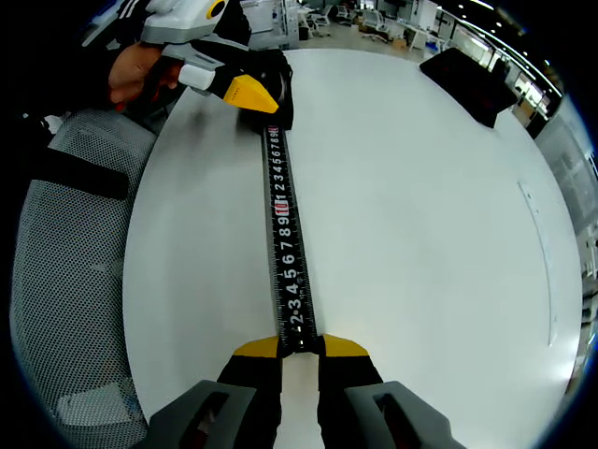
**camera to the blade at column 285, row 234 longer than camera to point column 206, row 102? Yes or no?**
No.

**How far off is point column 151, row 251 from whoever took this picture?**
150 millimeters.

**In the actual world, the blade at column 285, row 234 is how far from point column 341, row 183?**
68 millimeters.

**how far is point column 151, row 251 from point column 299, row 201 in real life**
146 millimeters.

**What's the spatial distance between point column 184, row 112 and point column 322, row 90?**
212 millimeters.

